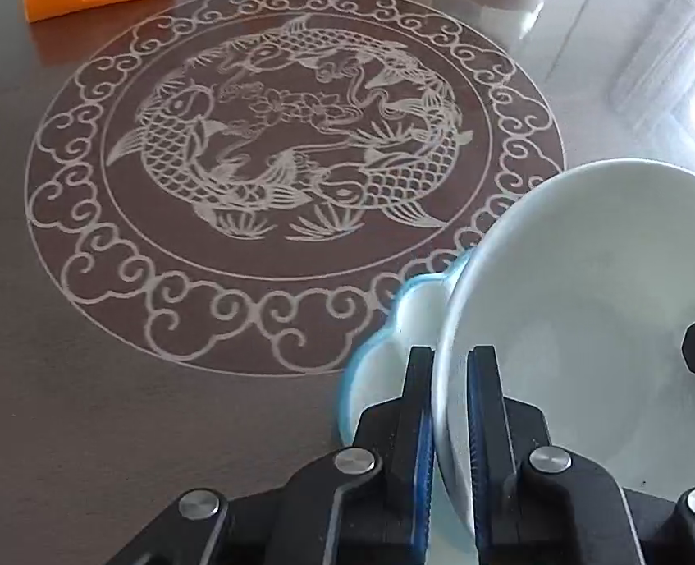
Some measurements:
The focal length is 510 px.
nearest to cam (the spot at pixel 277,369|the spot at pixel 524,145): The spot at pixel 277,369
closer one (the spot at pixel 276,206, the spot at pixel 418,393): The spot at pixel 418,393
distance the spot at pixel 595,395 to the spot at pixel 524,145: 22.6 cm
